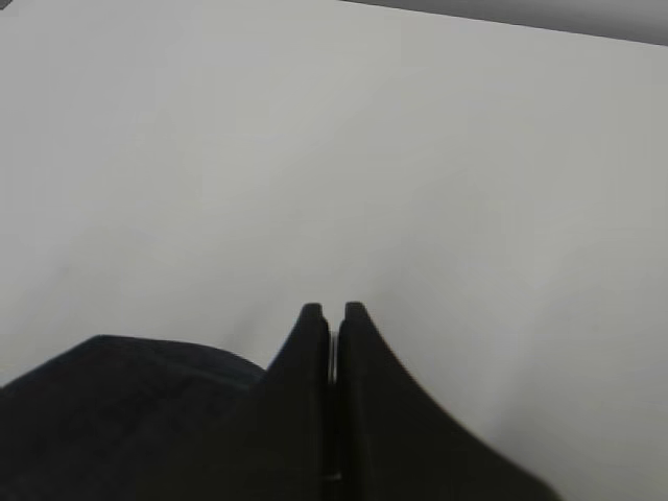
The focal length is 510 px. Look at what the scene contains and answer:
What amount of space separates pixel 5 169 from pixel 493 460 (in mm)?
512

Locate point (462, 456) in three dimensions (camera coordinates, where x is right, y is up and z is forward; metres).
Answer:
(0.016, -0.028, 0.064)

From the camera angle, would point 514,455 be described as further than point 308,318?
Yes

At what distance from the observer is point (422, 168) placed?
13.82 inches

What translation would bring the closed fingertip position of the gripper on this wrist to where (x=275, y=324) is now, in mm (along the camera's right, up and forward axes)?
(-37, -32, 195)

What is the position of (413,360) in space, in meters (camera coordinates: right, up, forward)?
(0.043, -0.071, 0.283)

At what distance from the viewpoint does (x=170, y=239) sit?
0.372m

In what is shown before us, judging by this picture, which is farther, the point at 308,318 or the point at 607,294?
the point at 607,294

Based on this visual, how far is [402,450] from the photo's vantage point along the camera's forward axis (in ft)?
0.216

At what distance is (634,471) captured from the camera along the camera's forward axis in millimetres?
232

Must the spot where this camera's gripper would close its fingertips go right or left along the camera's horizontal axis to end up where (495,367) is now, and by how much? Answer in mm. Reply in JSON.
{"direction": "right", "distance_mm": 85}

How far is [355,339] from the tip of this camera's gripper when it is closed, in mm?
22

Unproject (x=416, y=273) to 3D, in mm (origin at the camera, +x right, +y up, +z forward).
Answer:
(49, -26, 310)

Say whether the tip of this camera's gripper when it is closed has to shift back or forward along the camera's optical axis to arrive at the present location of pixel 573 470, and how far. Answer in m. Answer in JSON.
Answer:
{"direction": "forward", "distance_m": 0.117}

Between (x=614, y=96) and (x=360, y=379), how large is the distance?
0.334 meters

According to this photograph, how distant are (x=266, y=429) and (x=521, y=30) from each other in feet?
1.315

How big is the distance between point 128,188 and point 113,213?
0.080 ft

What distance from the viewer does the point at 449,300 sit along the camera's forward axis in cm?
29.7

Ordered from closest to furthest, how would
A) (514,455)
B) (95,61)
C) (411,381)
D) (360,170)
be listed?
1. (411,381)
2. (514,455)
3. (360,170)
4. (95,61)

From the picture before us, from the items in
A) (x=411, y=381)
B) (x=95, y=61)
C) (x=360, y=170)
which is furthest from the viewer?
(x=95, y=61)

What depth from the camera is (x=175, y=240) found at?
1.215ft

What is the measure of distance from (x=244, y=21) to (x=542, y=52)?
272mm

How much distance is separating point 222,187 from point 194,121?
83mm

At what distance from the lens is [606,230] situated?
29.6 centimetres

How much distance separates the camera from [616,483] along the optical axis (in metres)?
0.231

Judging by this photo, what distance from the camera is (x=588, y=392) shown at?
25.5 cm
